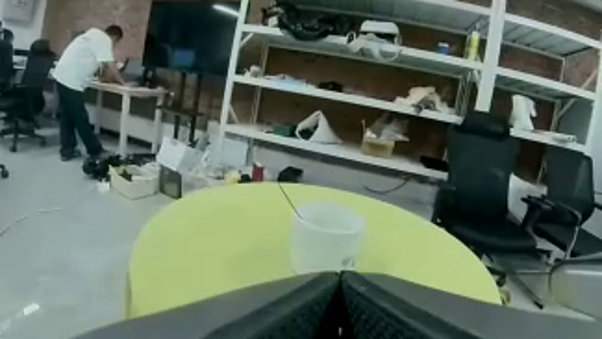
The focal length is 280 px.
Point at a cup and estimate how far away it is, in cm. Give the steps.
Position in the image: (325, 234)
Edges: (291, 237), (362, 237)
Apparent size = 362 − 291 = 71 px
Actual size ≈ 10.4 cm
Distance = focal length × actual size ÷ apparent size = 280 × 10.4 ÷ 71 = 41.0 cm
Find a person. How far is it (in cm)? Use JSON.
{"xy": [78, 86], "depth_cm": 230.7}
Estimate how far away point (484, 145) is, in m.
1.949
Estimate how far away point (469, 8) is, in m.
2.082
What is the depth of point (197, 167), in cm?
208.0
